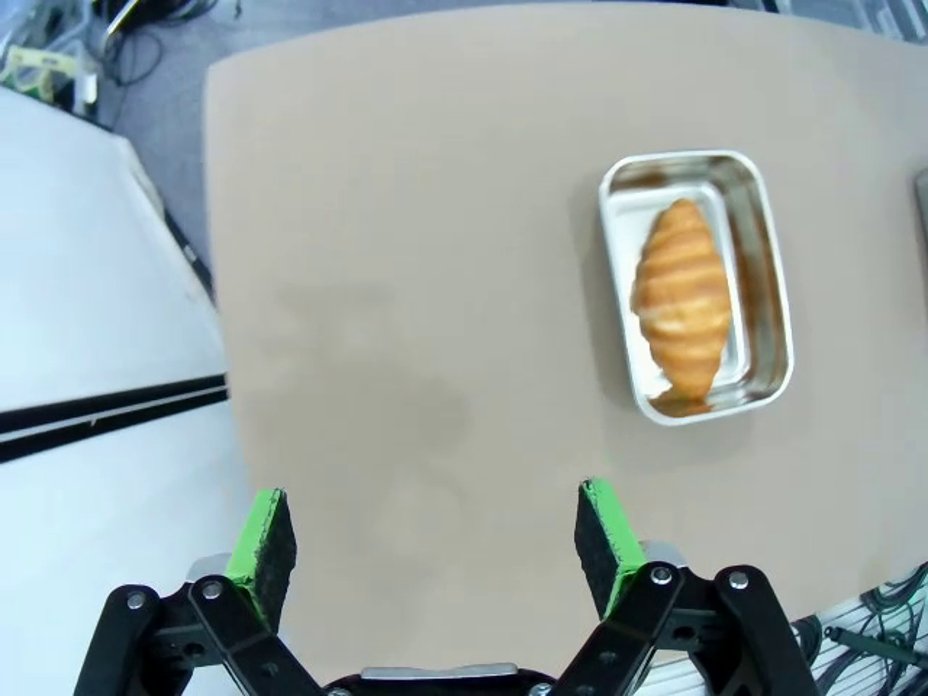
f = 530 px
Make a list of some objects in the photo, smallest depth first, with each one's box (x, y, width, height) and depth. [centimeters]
- brown croissant: [631, 199, 101, 200]; 34.8 cm
- silver metal tray: [600, 151, 193, 274]; 36.0 cm

